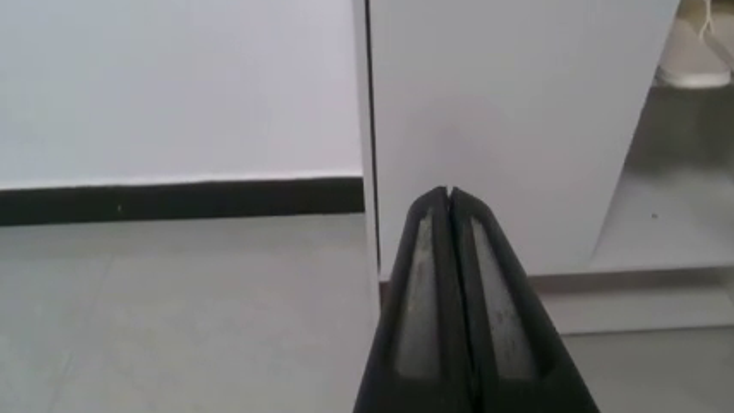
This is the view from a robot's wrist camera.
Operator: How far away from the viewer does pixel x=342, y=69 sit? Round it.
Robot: Approx. 27 inches.
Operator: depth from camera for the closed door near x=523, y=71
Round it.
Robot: Approx. 17 inches.
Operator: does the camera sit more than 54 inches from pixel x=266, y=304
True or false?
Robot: False.
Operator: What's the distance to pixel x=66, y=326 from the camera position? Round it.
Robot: Approx. 28 inches.
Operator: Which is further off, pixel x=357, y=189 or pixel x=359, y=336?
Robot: Pixel x=357, y=189.
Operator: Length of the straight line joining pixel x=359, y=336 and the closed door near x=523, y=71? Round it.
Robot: Approx. 16 inches.
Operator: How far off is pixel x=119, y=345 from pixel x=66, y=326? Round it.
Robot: Approx. 3 inches.
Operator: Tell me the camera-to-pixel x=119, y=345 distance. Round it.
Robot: Approx. 27 inches.
